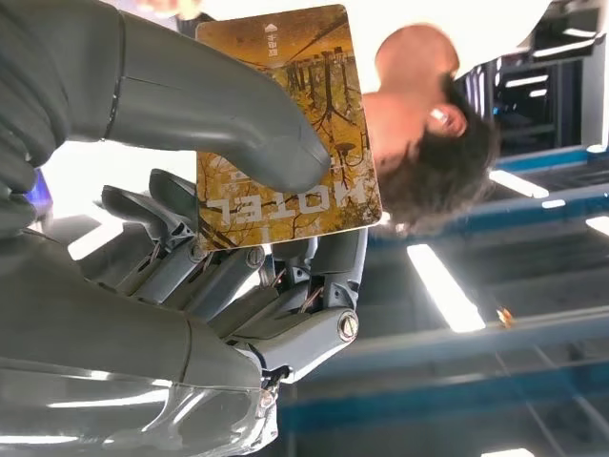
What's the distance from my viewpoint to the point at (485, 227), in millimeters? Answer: ~3827 mm.
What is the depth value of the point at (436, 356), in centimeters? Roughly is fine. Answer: ~236 cm.
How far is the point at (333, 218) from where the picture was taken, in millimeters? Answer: ~128 mm.
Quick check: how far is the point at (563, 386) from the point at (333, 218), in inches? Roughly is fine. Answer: ~102 in.
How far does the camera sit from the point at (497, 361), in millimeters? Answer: ~2317 mm.
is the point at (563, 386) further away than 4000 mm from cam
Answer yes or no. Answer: No.
